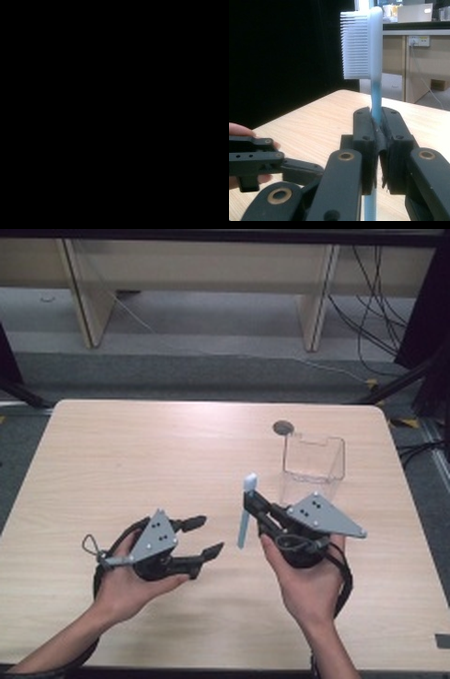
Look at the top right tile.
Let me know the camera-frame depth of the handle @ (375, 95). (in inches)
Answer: 3.8 inches
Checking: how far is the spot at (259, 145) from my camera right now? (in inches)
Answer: 7.7 inches
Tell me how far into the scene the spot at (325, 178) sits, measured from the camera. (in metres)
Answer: 0.061 metres
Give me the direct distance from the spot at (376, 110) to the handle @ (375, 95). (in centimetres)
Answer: 0.8 centimetres
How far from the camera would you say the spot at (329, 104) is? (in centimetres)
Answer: 60.1 centimetres
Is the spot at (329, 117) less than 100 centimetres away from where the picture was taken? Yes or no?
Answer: Yes
